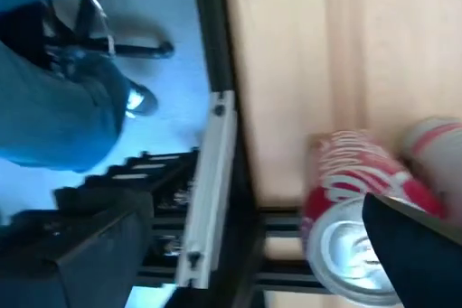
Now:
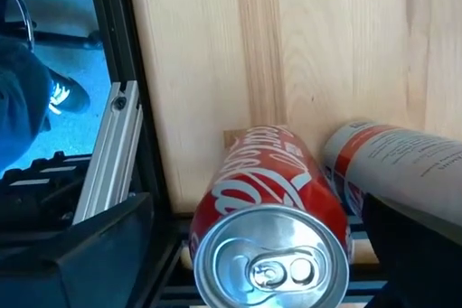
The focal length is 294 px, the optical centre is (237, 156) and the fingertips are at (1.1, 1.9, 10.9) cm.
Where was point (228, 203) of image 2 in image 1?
[338, 193]
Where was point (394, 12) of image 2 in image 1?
out of view
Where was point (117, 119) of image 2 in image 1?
[217, 125]
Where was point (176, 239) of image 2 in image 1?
[263, 230]
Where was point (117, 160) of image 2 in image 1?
[222, 161]
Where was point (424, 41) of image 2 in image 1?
out of view
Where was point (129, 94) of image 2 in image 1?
[227, 102]
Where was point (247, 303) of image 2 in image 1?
[351, 277]
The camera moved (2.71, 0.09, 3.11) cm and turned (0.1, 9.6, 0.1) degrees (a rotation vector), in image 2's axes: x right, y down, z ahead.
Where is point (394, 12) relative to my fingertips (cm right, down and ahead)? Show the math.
Match in image 1: out of view, so can't triangulate
Depth: about 18.0 cm
Right of the camera = (x - centre x) * depth / focal length = (394 - 237) * 18.0 / 294 = 9.6 cm
Down from the camera = (y - centre y) * depth / focal length = (12 - 156) * 18.0 / 294 = -8.8 cm
From the fingertips = (right, down, depth) - fingertips = (9.6, -8.8, 18.0) - (1.1, 1.9, 10.9) = (8.5, -10.7, 7.1) cm
Would closing now pinch that exact spot? no
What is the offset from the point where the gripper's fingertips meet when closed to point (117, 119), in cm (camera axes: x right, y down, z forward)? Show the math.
Match in image 1: (217, 125)
Lens distortion: small
Corrected for the turn = (217, 125) rotated by (-0.1, -9.6, -0.1) degrees = (166, 125)
Disparity in x = 166 - 117 = 49 px
Pixels from centre = 166 - 237 = -71 px
Depth = (focal length * move right - pixels from centre * move ahead) / disparity = (294 * 2.71 - (-71) * 3.11) / 49 = (796.74 - (-220.81)) / 49 = 1017.55 / 49 = 20.8 cm
Right of the camera = (x - centre x) * depth / focal length = (117 - 237) * 20.8 / 294 = -8.5 cm
Down from the camera = (y - centre y) * depth / focal length = (119 - 156) * 20.8 / 294 = -2.6 cm
From the fingertips = (right, down, depth) - fingertips = (-8.5, -2.6, 20.8) - (1.1, 1.9, 10.9) = (-9.6, -4.5, 9.9) cm
Would closing now pinch that exact spot? no
